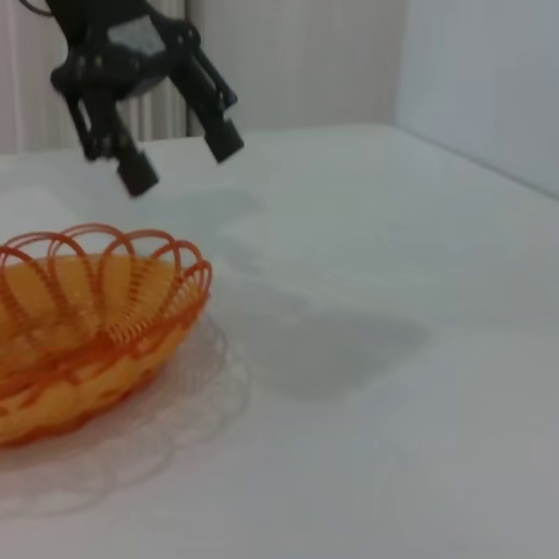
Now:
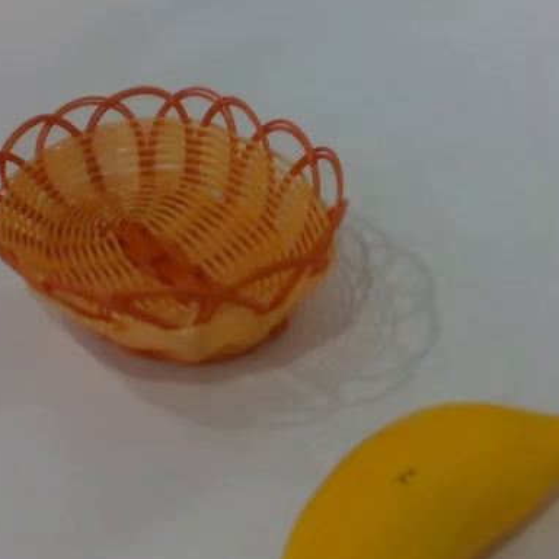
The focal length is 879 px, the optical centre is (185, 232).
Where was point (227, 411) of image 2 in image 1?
out of view
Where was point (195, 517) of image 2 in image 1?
out of view
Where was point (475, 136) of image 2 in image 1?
out of view
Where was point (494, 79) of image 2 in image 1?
out of view
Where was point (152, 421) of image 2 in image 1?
out of view
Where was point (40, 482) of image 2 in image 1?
out of view
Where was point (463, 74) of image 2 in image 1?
out of view
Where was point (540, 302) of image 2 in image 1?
out of view
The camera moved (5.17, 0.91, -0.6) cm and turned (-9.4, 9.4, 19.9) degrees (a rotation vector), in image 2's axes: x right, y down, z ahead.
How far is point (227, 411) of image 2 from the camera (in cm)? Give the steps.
Match in image 1: out of view, so can't triangulate
Depth by eye ≈ 29.8 cm
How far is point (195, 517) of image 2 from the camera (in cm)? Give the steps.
Match in image 1: out of view, so can't triangulate
Depth by eye ≈ 26.3 cm
